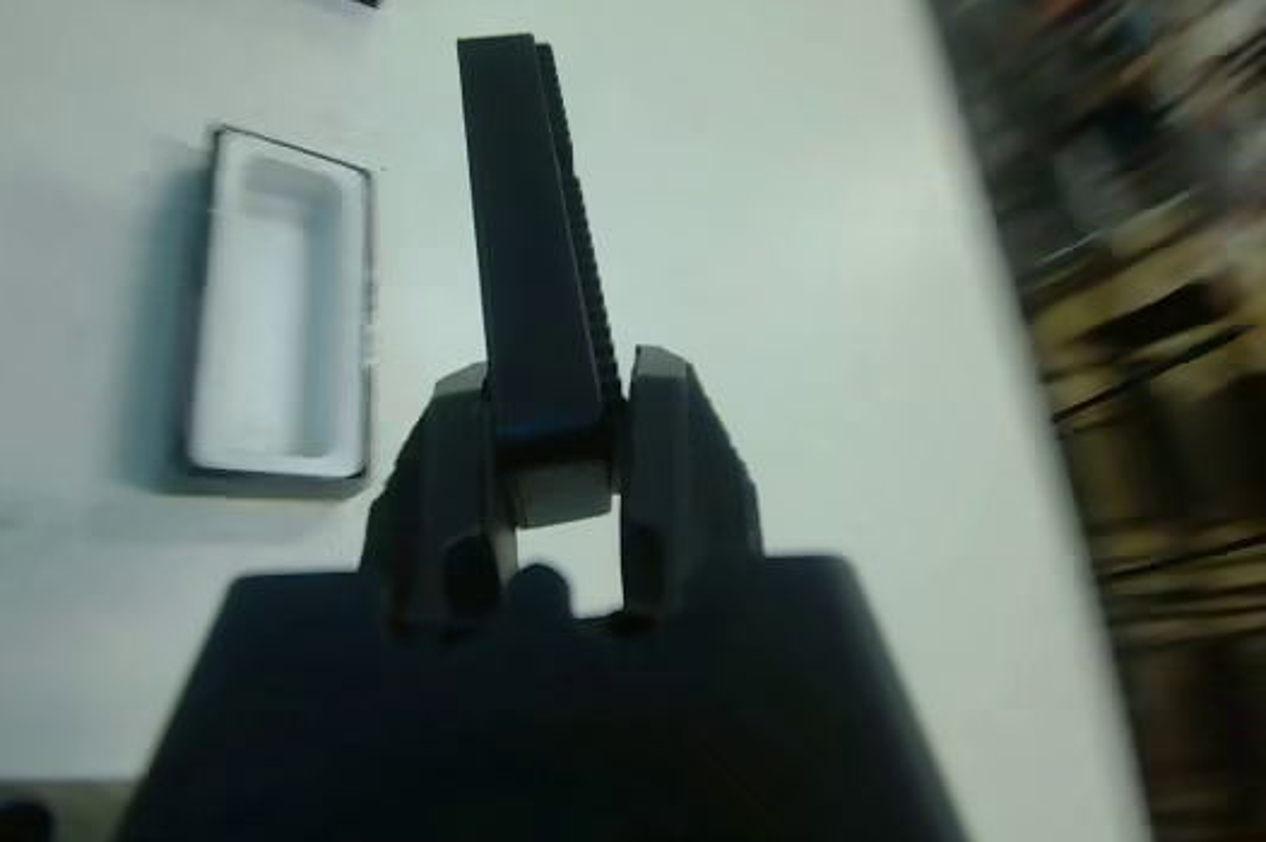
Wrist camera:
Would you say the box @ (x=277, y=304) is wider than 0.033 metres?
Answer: Yes.
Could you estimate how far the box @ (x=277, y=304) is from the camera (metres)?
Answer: Approx. 0.227 metres.
